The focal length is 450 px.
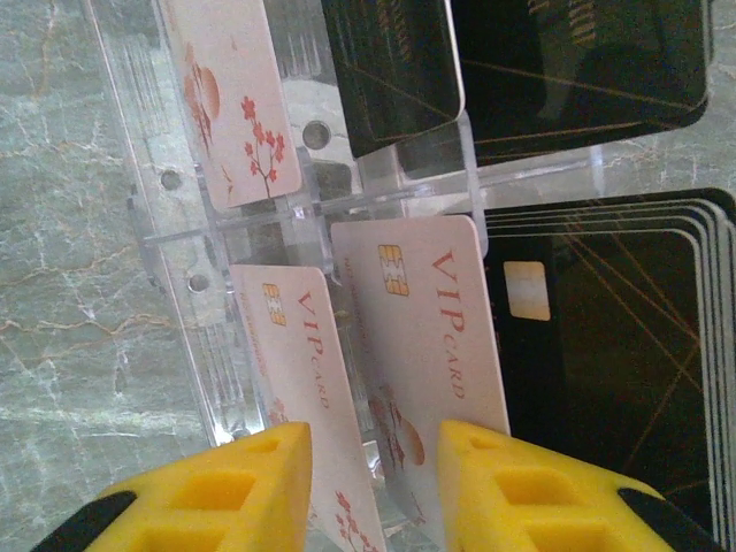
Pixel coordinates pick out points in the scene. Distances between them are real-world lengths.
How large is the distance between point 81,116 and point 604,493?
6.87 inches

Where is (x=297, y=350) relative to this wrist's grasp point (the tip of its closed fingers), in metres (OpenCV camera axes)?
(-0.019, -0.015, 0.021)

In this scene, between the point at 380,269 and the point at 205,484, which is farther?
the point at 380,269

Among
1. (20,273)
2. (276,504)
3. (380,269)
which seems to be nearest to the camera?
(276,504)

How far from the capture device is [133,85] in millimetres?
148

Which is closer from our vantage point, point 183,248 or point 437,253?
point 437,253

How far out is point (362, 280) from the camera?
105mm

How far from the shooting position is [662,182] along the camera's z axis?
18.6cm

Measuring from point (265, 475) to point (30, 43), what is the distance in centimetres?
15.7

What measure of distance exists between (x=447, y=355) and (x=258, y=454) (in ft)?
0.128

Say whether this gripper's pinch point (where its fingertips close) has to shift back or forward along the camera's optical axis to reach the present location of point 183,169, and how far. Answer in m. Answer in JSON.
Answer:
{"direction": "forward", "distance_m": 0.061}

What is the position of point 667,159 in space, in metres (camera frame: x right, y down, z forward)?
(0.123, -0.047, 0.185)

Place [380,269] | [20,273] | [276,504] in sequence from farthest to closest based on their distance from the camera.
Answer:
1. [20,273]
2. [380,269]
3. [276,504]

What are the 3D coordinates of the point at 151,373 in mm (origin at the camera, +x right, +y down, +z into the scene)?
(-81, 37, 163)

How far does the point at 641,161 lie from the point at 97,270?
213mm

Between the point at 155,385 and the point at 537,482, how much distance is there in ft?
0.464

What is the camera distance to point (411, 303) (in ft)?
0.303

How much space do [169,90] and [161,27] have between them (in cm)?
2.0

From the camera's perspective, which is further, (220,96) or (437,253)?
(220,96)

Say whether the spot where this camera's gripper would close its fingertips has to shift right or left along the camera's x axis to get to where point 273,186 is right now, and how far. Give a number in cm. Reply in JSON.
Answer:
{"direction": "left", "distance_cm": 2.2}

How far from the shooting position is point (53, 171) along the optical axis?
148 millimetres

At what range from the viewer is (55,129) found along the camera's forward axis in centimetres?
14.6

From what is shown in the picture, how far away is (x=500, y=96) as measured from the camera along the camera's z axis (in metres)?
0.079

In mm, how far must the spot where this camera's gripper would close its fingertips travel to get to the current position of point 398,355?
19

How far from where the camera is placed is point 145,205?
15.4 centimetres

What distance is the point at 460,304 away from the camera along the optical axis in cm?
8.1

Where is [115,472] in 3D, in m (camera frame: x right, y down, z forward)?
(-0.096, 0.075, 0.167)
